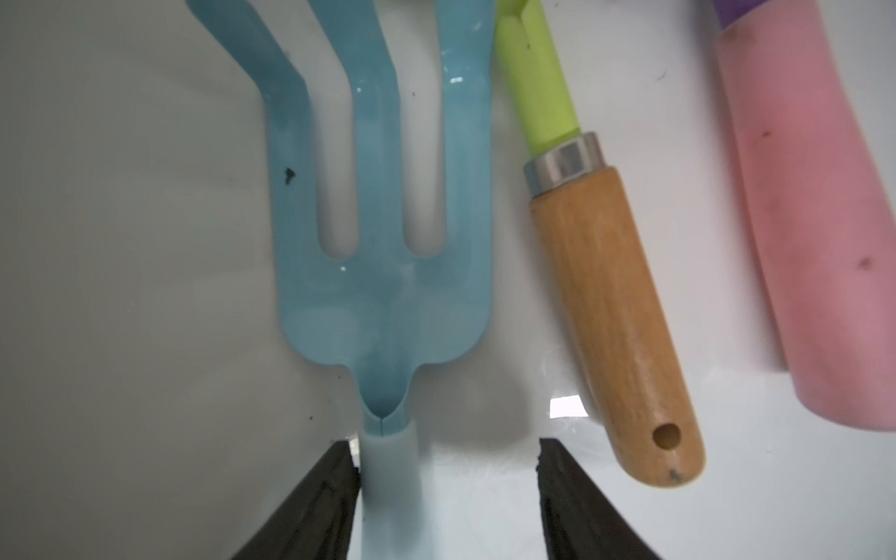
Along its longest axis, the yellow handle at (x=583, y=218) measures 79 millimeters.
